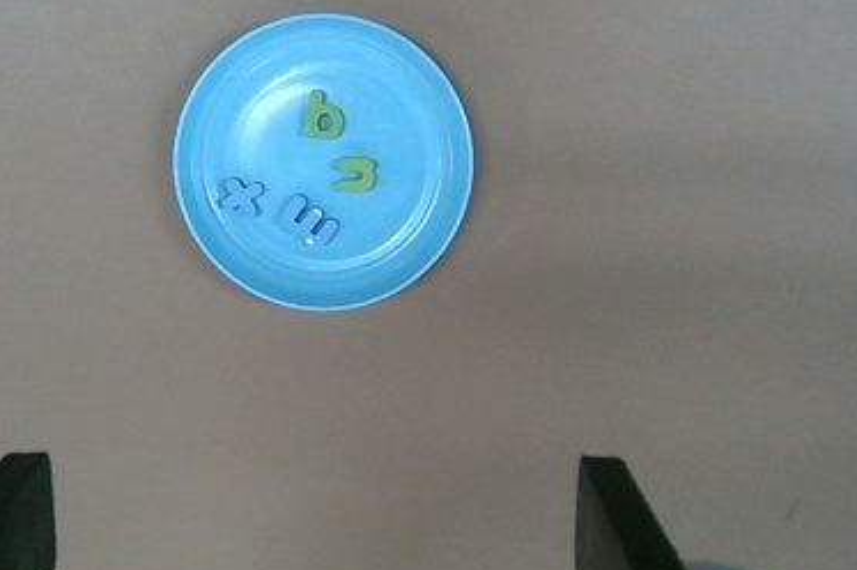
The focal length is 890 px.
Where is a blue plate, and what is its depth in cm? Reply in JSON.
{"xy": [325, 155], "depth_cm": 61.4}
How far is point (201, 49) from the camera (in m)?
0.61
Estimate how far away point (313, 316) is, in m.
0.63
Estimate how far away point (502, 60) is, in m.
0.62
